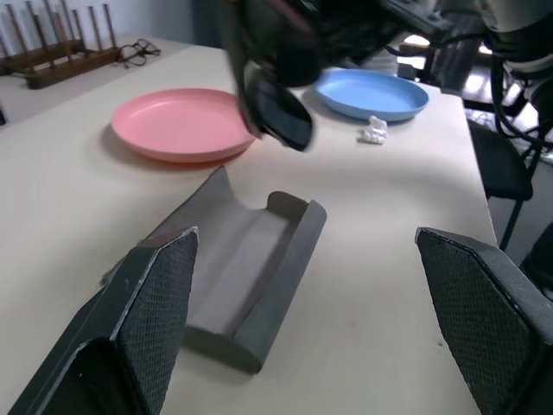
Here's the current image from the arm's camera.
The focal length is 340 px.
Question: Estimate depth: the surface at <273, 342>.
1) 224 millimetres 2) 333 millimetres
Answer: 1)

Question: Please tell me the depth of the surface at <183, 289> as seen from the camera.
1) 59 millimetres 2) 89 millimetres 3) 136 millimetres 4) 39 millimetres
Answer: 2)

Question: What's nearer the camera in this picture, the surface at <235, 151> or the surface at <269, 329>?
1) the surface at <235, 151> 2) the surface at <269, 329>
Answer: 2)

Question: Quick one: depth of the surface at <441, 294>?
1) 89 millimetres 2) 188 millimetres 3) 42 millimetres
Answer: 1)

